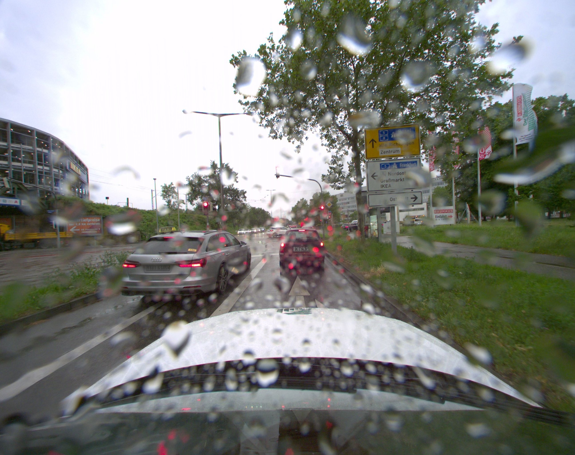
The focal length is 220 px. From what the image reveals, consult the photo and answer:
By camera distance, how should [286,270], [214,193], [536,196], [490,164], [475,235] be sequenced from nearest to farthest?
[286,270]
[536,196]
[475,235]
[490,164]
[214,193]

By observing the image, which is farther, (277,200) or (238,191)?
(238,191)

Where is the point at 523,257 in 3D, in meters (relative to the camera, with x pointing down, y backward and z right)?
(1.11, -7.67, 8.27)

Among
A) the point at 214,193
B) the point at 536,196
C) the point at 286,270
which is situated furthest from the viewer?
the point at 214,193

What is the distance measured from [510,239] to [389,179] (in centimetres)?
952

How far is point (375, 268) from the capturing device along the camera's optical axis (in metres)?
6.45

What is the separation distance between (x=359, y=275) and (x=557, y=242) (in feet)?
37.3

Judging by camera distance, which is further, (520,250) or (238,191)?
(238,191)

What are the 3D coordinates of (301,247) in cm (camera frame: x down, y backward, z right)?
(71, -747, 35)

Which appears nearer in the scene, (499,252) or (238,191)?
(499,252)

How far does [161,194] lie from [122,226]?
15.9m

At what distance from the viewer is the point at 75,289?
486 centimetres

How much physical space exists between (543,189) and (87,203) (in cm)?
4650

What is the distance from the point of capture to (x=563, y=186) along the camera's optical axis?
7.62 metres

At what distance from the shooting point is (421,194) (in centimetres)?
779

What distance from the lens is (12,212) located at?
92.0 feet

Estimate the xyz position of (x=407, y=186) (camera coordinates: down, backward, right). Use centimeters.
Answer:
(-142, -786, 422)

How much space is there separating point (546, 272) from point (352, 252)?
5.74 metres

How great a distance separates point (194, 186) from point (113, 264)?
59.8 meters

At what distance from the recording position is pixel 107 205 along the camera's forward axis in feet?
117

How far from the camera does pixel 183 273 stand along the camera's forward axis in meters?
4.09

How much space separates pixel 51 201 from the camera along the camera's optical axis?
96.5 feet

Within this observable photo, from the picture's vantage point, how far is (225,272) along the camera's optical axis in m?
5.15
